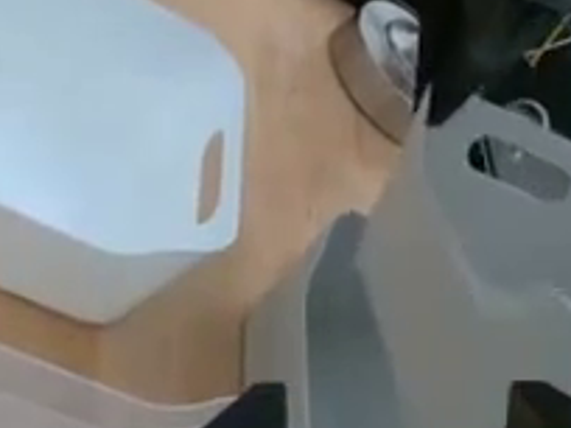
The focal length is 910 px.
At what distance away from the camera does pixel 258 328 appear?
0.46m

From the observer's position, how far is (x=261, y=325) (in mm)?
453

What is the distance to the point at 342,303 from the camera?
46.4 centimetres

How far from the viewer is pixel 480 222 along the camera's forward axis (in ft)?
1.32

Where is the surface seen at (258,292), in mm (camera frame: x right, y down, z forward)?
(-14, 43, 493)

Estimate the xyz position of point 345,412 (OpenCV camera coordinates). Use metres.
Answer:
(0.032, 0.105, 0.473)

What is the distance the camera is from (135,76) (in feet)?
1.50

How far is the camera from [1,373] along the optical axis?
0.29 m

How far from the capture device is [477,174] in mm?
393

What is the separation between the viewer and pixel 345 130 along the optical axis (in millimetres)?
645

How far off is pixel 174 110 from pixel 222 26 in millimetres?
176

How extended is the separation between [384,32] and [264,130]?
0.17 metres

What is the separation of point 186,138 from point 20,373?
18.7 cm

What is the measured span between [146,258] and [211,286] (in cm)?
10.9

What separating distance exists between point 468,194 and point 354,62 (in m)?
0.30

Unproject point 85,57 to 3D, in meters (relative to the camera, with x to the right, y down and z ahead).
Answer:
(-0.097, -0.076, 0.448)

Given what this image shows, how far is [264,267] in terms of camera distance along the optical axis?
0.51 meters
